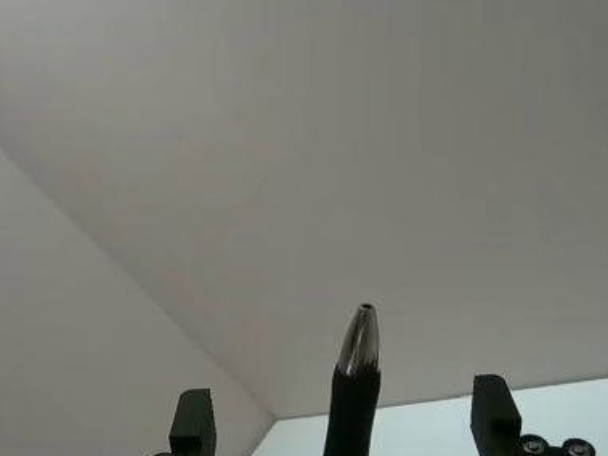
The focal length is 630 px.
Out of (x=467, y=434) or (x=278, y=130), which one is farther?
(x=467, y=434)

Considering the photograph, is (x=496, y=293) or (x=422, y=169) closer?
(x=422, y=169)

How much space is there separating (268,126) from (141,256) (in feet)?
1.21

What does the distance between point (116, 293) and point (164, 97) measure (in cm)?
36.7

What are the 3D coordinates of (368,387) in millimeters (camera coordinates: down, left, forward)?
(38, -15, 150)

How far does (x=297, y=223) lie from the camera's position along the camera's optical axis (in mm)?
573

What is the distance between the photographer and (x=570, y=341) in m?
0.47

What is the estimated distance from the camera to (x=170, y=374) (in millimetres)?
846

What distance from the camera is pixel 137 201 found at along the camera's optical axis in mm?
724

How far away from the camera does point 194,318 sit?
837 millimetres

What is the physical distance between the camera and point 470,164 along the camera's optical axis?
0.41 metres

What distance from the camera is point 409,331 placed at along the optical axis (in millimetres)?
590

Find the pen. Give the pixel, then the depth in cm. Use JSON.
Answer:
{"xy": [350, 434], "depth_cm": 15.2}

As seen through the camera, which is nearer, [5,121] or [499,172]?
[499,172]

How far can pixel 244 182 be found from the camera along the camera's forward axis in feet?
1.88

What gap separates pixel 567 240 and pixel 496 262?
6.4 centimetres

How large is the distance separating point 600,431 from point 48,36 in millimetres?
572

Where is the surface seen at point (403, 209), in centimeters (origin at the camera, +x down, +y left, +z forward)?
(-1.4, -7.6, 48.0)
